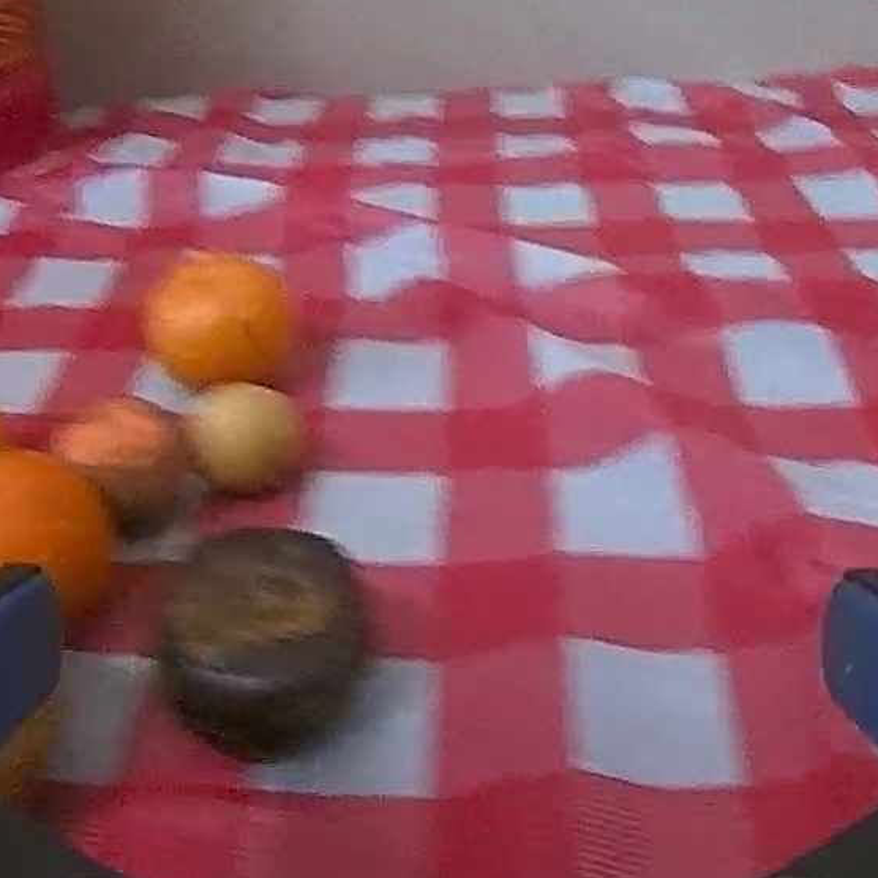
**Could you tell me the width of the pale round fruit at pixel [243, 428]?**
2.8 cm

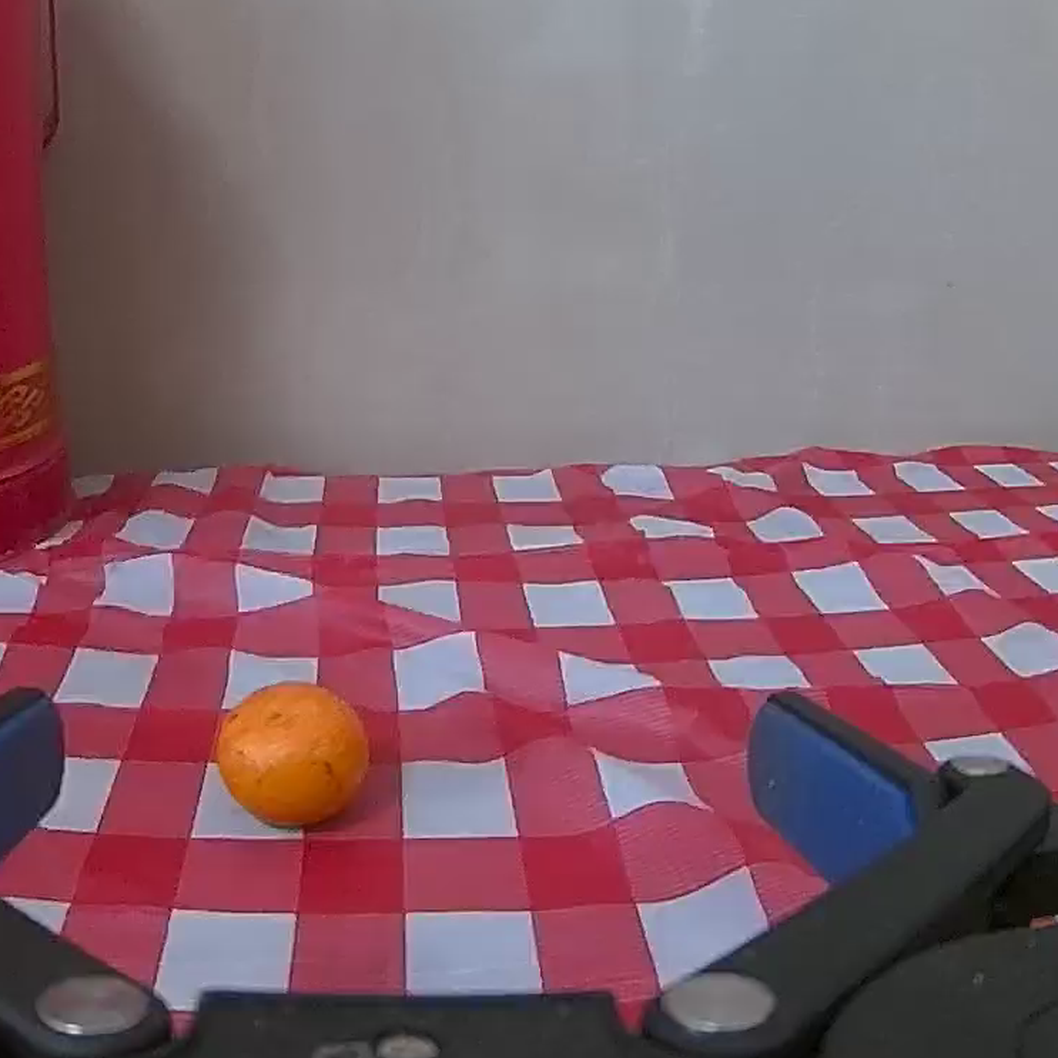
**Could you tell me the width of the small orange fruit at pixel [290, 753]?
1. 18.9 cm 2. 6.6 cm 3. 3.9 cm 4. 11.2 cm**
3

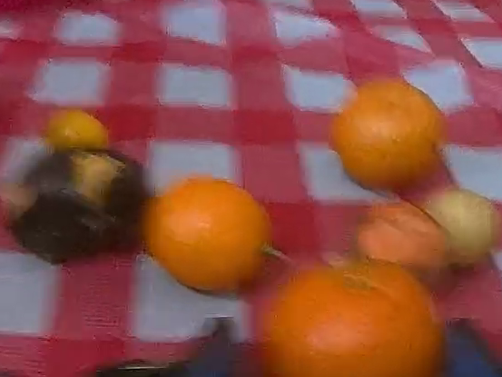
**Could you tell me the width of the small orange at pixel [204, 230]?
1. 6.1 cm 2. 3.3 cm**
2

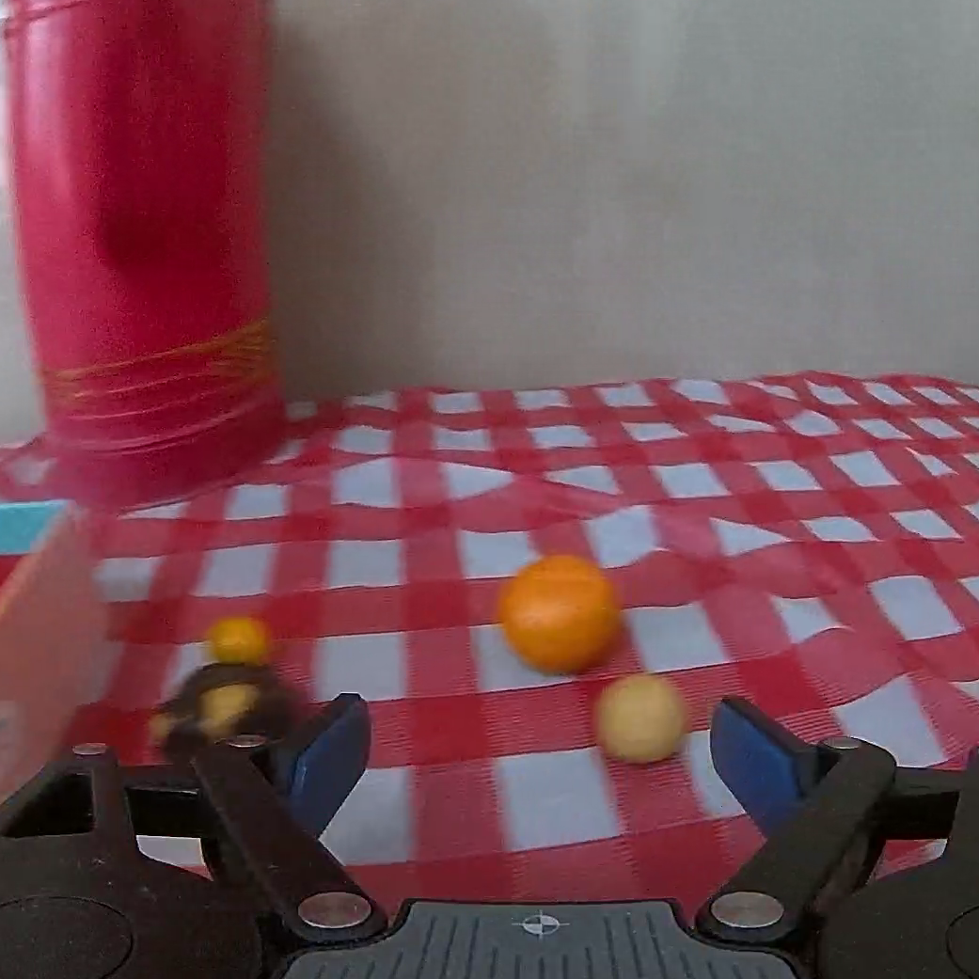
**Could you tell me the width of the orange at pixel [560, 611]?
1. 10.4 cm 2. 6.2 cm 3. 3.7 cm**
3

